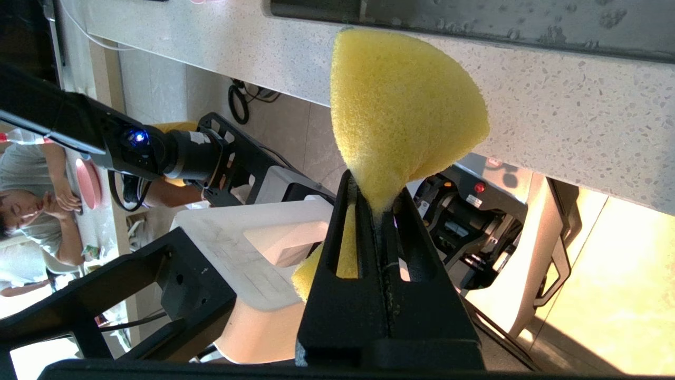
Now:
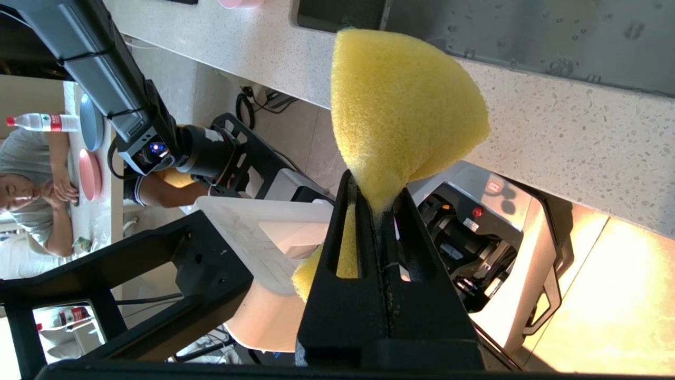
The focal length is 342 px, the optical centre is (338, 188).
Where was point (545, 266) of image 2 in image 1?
[552, 237]
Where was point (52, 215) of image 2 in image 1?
[59, 225]
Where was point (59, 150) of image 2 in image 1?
[56, 161]
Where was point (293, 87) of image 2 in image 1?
[273, 81]
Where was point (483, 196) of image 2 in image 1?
[484, 170]
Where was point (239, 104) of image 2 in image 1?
[231, 96]
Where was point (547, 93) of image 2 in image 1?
[536, 68]
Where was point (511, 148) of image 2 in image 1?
[502, 130]
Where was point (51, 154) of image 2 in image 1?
[49, 166]
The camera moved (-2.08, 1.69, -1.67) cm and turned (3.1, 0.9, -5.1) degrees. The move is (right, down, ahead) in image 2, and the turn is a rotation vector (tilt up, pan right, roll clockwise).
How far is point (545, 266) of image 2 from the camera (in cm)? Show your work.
In image 1: (552, 237)
Lens distortion: small
With the camera's turn undone = (552, 237) rotated by (-3.1, -0.9, 5.1) degrees = (541, 274)
Parallax in y = 274 - 266 = 8 px, too small to triangulate
Estimated depth ~ 89.4 cm
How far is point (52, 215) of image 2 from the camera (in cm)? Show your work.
In image 1: (59, 225)
Lens distortion: small
With the camera's turn undone = (59, 225) rotated by (-3.1, -0.9, 5.1) degrees = (45, 219)
Parallax in x = 45 - 52 = -7 px, too small to triangulate
Estimated depth ~ 169.7 cm
